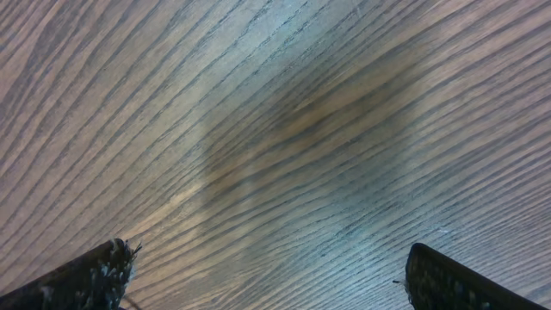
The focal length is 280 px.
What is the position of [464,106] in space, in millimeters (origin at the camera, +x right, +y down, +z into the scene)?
(95, -24, 138)

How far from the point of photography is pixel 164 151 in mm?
166

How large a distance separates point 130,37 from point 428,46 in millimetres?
153

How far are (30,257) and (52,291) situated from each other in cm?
19.9

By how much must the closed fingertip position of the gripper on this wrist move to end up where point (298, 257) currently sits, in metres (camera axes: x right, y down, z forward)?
(0.016, 0.030, 0.079)

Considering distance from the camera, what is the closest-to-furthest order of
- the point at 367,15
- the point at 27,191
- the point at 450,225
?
the point at 367,15 → the point at 450,225 → the point at 27,191

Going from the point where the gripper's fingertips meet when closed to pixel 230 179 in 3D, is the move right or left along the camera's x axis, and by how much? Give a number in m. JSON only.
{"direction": "left", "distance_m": 0.025}

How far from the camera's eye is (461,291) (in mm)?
71

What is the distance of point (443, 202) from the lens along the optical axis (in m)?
0.152

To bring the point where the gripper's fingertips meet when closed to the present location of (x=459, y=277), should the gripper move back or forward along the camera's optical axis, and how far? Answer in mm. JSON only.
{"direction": "back", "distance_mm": 23}

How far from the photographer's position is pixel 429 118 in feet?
0.464

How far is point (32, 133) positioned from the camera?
17.5 centimetres

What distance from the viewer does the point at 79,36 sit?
154mm

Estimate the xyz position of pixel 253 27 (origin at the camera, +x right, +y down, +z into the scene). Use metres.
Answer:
(-0.010, -0.064, 0.141)

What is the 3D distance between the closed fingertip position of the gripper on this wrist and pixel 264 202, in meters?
0.072

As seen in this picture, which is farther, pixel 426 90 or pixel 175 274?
pixel 175 274

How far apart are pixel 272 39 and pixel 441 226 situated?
138 millimetres

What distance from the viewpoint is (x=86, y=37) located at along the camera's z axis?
153 millimetres

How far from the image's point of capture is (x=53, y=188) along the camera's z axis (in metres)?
0.184

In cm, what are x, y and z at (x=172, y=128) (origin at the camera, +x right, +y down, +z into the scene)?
(-5.8, -1.4, 16.2)

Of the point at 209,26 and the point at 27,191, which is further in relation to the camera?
the point at 27,191

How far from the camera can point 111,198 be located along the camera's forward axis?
0.591 feet

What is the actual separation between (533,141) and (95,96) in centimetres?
23.7

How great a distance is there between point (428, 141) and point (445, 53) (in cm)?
4.3

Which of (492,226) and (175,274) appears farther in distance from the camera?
(175,274)

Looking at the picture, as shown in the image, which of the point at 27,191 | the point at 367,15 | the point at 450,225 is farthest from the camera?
the point at 27,191

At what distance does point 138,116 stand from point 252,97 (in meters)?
0.069
